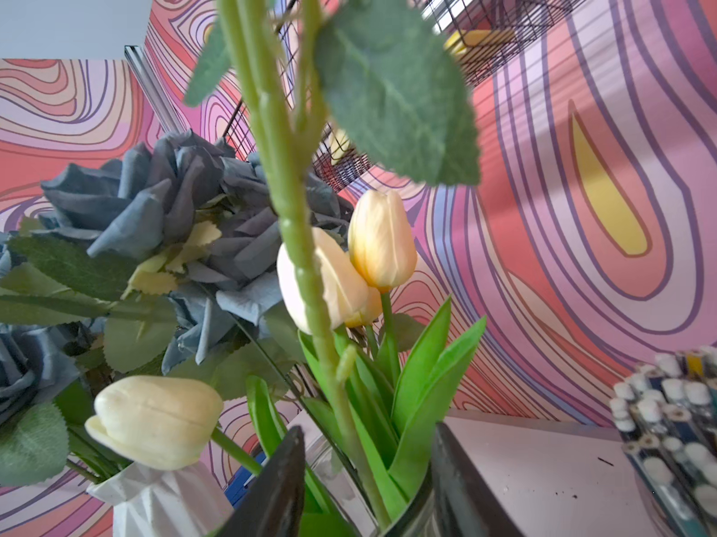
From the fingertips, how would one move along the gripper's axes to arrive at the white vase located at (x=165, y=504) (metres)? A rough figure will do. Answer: left 0.18m; down 0.21m; forward 0.09m
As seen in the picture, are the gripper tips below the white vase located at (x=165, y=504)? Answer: no
